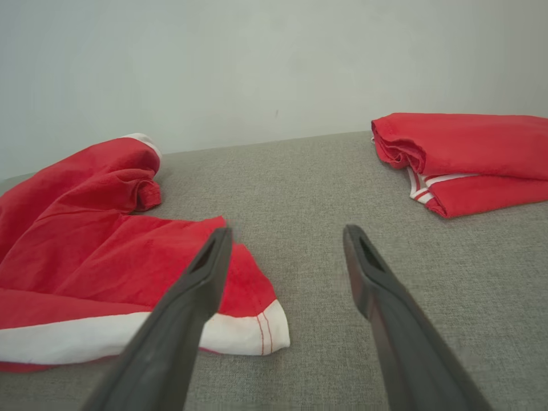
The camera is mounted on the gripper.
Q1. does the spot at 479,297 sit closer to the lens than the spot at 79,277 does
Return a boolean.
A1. true

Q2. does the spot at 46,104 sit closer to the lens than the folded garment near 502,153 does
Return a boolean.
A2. false

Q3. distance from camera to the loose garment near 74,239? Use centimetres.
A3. Around 23.3 cm.

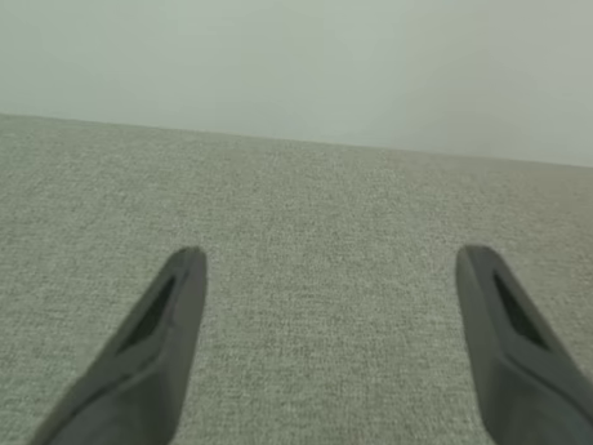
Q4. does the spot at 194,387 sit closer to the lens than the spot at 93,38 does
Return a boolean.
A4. true

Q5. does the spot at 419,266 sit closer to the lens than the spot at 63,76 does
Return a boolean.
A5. true

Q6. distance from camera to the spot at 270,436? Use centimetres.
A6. Around 16.6 cm.

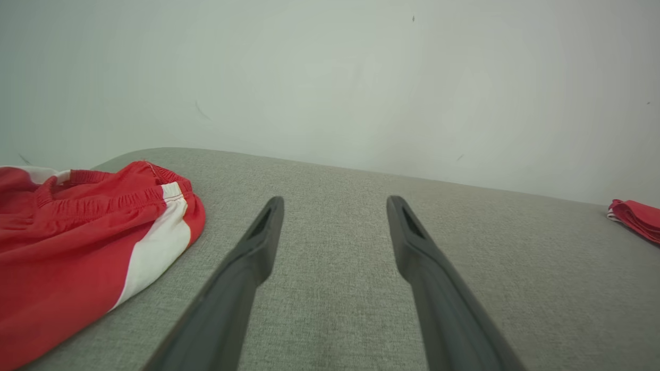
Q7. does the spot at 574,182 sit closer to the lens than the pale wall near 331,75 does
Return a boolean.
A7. false

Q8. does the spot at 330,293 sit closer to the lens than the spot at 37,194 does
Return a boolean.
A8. true

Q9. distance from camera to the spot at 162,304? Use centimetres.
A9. Around 16.2 cm.

